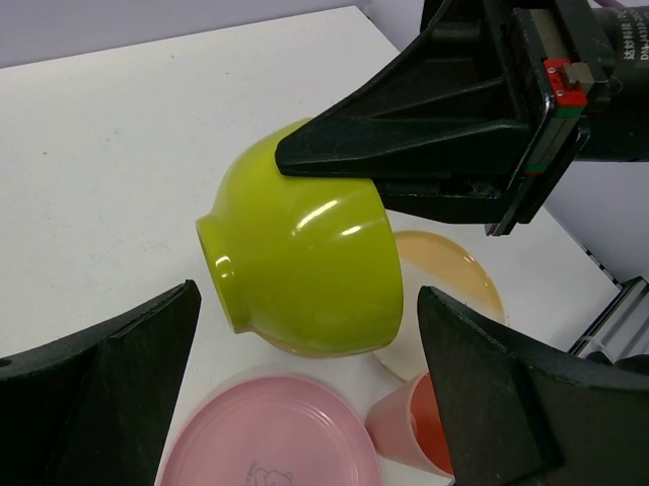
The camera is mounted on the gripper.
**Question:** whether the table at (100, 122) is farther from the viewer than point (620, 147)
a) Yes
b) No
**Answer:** a

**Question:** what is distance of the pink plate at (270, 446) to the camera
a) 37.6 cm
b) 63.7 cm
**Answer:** a

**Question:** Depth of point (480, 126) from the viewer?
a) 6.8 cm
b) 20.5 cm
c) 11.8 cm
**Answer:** c

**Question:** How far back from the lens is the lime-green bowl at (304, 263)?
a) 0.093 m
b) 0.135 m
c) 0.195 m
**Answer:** b

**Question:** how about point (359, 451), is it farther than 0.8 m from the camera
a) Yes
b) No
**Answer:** b

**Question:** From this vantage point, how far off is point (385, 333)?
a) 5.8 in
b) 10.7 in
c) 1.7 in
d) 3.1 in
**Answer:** a

